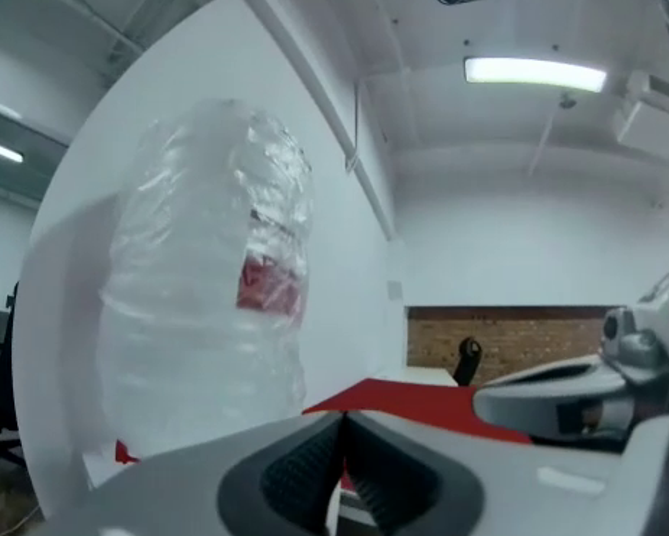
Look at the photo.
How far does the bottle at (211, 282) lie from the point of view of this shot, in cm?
The depth is 17.3 cm.
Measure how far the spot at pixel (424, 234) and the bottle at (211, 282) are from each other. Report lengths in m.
About 2.346 m.
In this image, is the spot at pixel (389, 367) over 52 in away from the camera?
Yep.
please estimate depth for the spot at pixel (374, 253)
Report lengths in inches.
About 67.7 in from the camera.
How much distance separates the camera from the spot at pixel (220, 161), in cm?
Roughly 19.6 cm from the viewpoint.
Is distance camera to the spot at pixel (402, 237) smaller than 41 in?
Nope.
